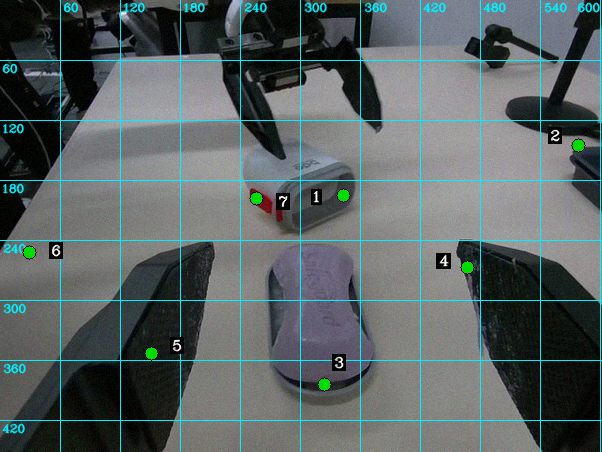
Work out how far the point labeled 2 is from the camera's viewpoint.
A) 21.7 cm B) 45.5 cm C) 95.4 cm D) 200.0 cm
B) 45.5 cm
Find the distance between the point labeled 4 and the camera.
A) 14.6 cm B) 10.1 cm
B) 10.1 cm
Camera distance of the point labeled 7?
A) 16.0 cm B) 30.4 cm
B) 30.4 cm
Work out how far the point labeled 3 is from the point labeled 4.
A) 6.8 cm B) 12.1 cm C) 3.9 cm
B) 12.1 cm
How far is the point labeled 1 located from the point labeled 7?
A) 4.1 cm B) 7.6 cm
B) 7.6 cm
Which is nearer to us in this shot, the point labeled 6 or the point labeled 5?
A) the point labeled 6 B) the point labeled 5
B) the point labeled 5
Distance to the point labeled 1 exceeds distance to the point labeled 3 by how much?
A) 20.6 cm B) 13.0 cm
B) 13.0 cm
